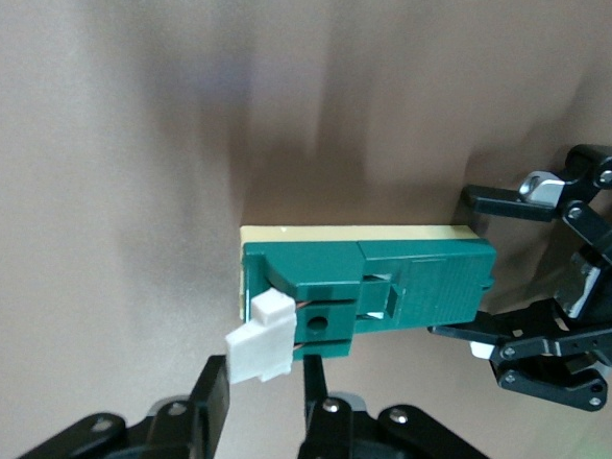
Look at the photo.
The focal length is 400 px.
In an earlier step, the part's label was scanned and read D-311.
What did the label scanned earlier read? The label read D-311.
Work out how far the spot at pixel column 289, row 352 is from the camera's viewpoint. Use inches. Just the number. 6.2
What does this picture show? Black robotic grippers surround a green plastic part with a white piece at its lower left, over a plain greyish surface.
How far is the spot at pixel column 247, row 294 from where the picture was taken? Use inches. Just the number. 6.7
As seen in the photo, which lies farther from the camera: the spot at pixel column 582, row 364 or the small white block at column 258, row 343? spot at pixel column 582, row 364
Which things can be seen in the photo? Green plastic part, white piece, black grippers
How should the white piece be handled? Grip it gently by its sides
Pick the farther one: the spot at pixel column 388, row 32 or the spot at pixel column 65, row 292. spot at pixel column 65, row 292
